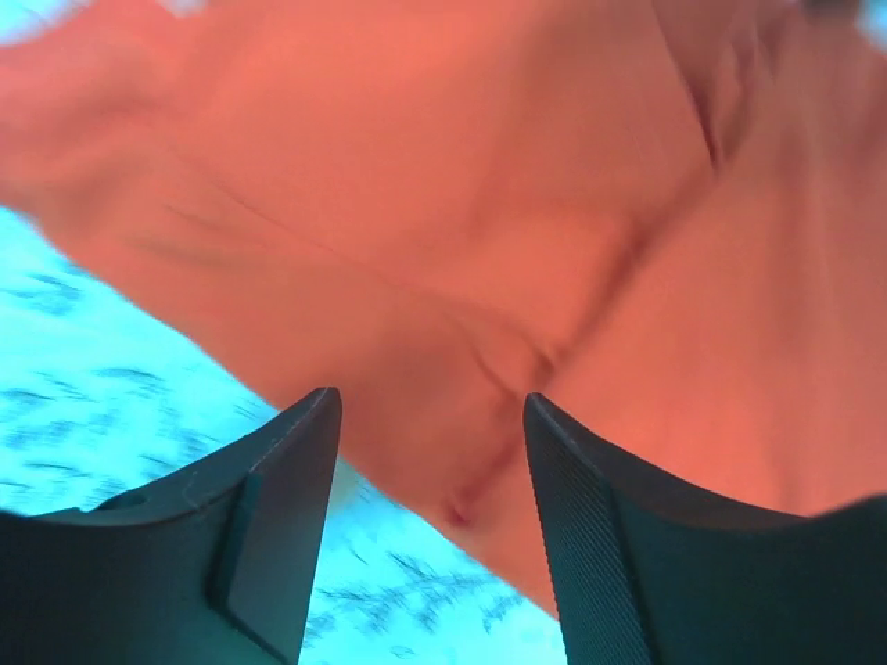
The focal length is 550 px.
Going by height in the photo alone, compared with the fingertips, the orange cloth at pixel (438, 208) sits higher.
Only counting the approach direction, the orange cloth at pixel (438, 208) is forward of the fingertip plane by 9.3 centimetres.
